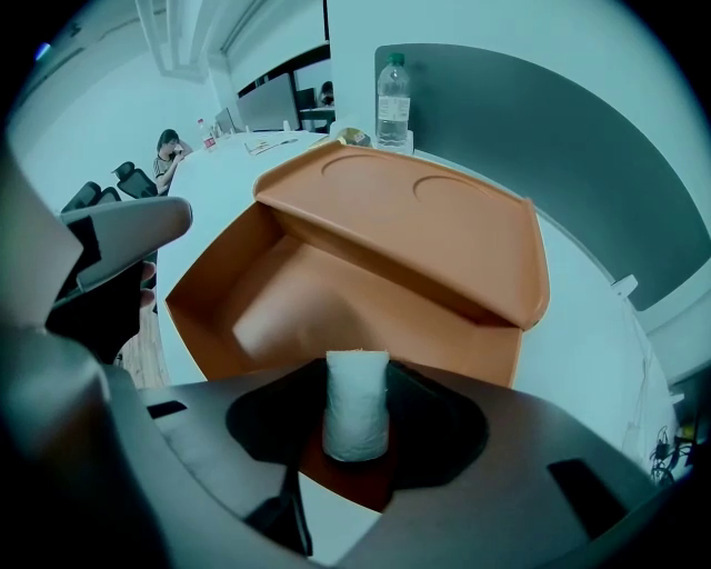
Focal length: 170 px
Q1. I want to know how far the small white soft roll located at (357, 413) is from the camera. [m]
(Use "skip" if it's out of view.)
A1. 0.085

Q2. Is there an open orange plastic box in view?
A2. yes

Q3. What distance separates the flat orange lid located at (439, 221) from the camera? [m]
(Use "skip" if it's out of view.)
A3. 0.119

